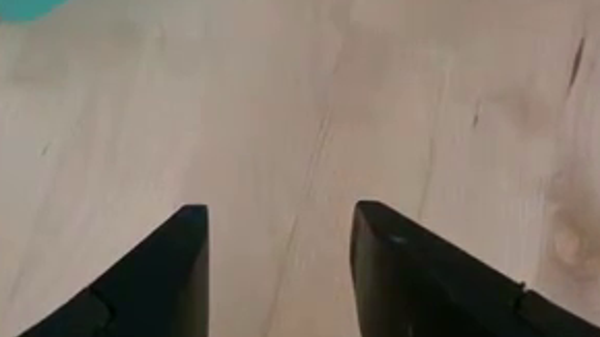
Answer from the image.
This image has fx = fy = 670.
the spot at [570, 168] vs the spot at [497, 325] nearer camera: The spot at [497, 325]
spatial distance the spot at [278, 199] to the spot at [381, 106]: 0.059 meters
the spot at [278, 199] distance from lens: 0.270 meters
less depth (the spot at [131, 321] vs the spot at [381, 106]): The spot at [131, 321]
the spot at [11, 44] camera depth: 0.265 meters
